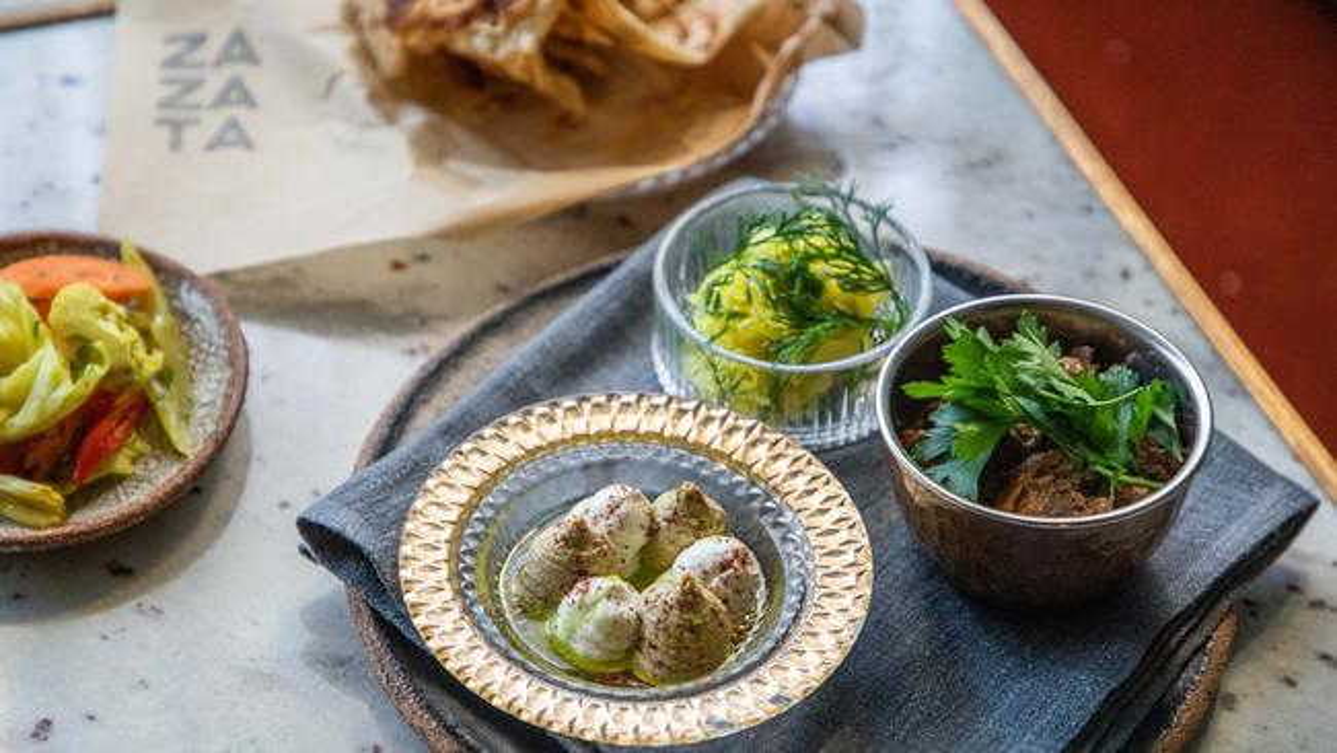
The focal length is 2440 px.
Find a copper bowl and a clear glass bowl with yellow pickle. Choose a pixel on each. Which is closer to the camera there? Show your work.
Copper bowl: pixel (1019, 538), depth ≈ 73.7 cm
Clear glass bowl with yellow pickle: pixel (786, 305), depth ≈ 81.9 cm
Compare the depths: 73.7 < 81.9
Closer: copper bowl
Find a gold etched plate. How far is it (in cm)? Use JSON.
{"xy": [613, 441], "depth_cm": 80.0}
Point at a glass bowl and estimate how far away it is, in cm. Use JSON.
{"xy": [788, 385], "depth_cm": 81.6}
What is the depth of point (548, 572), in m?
0.754
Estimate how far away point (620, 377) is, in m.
0.862
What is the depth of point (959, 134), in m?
1.064
